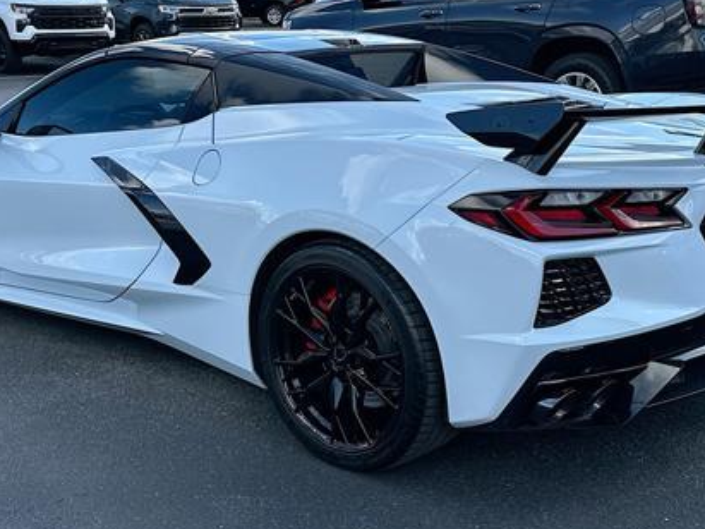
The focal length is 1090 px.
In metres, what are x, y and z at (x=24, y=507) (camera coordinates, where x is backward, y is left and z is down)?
(-3.34, 1.00, 0.74)

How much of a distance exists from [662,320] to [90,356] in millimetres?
2539

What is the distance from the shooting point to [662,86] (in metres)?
8.25

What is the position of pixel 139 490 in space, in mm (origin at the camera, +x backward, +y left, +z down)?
(-3446, 669, 709)

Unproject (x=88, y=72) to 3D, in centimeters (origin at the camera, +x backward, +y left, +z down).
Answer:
(-457, 112, -81)

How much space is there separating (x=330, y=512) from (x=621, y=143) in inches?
56.7

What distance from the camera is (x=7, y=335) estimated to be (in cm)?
489

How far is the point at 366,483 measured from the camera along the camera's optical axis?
11.4 feet

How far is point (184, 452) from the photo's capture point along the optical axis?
146 inches

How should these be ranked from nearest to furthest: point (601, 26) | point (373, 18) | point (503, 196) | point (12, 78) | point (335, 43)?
1. point (503, 196)
2. point (335, 43)
3. point (601, 26)
4. point (373, 18)
5. point (12, 78)

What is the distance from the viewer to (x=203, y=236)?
3.79 m

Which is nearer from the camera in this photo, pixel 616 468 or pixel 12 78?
pixel 616 468

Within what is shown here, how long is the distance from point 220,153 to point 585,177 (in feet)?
4.43

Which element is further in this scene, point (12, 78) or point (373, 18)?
point (12, 78)

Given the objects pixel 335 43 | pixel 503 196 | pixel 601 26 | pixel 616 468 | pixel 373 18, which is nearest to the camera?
pixel 503 196

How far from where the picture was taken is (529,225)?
9.83ft

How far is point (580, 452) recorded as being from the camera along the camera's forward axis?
3.70m

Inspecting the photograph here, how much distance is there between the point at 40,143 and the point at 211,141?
1121mm

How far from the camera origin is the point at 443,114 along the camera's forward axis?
11.3 ft

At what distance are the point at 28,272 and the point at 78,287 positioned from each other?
1.13ft

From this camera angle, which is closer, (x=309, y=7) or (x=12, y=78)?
(x=309, y=7)

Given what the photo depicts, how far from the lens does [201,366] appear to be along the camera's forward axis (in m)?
4.52

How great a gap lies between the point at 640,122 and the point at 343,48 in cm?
123
